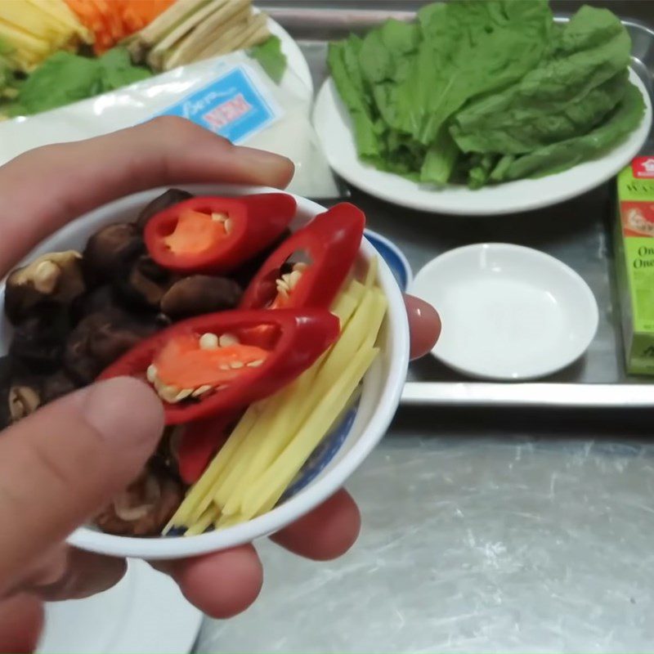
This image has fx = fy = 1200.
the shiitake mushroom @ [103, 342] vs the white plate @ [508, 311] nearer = the shiitake mushroom
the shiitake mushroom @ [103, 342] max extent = 2.9 centimeters
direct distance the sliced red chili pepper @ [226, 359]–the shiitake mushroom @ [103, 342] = 3.7 centimeters
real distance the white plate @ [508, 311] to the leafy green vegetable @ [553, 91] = 10.2 centimeters
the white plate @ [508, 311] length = 8.4 centimeters
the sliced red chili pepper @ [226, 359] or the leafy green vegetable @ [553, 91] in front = the sliced red chili pepper
